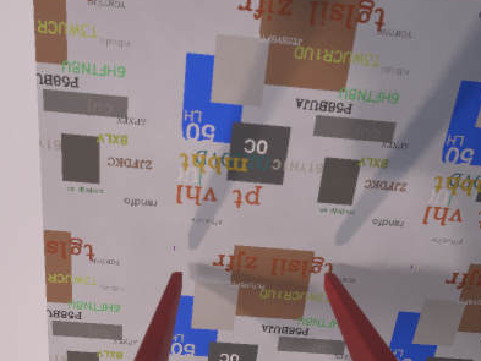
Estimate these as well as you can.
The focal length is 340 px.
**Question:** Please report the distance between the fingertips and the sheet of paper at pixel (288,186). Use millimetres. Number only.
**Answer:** 40

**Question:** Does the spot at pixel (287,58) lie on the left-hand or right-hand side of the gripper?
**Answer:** right

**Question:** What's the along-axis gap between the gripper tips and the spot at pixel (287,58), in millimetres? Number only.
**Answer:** 7

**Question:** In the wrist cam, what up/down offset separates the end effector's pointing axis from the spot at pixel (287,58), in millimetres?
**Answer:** 87 up

